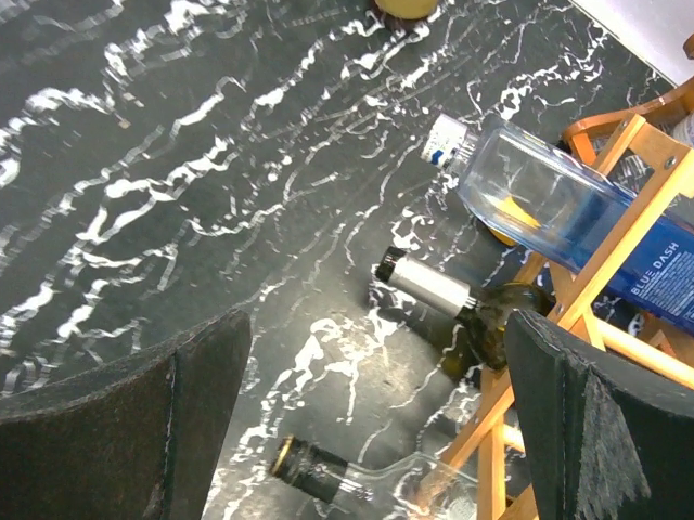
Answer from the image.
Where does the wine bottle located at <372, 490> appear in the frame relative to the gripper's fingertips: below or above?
below
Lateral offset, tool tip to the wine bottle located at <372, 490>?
left by 0.5 in
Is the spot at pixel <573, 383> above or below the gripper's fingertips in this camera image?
below
